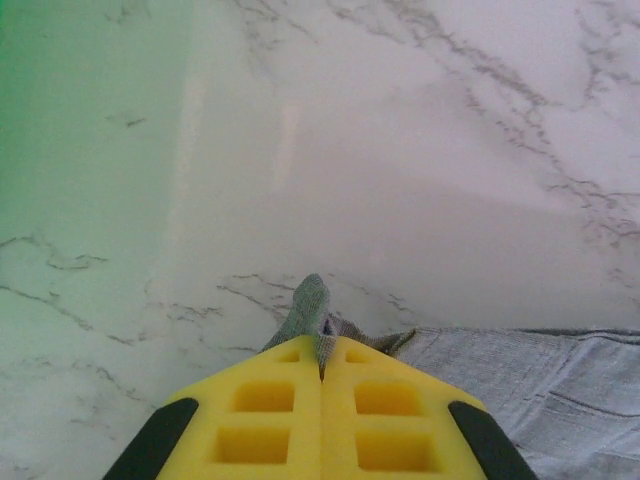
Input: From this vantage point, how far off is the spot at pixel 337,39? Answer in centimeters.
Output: 14.7
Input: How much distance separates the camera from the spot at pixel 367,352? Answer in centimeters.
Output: 8.2
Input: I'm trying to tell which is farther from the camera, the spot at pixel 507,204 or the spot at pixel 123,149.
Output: spot at pixel 507,204
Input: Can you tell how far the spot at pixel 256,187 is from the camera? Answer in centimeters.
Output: 14.6
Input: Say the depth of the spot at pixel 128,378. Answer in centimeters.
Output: 14.3
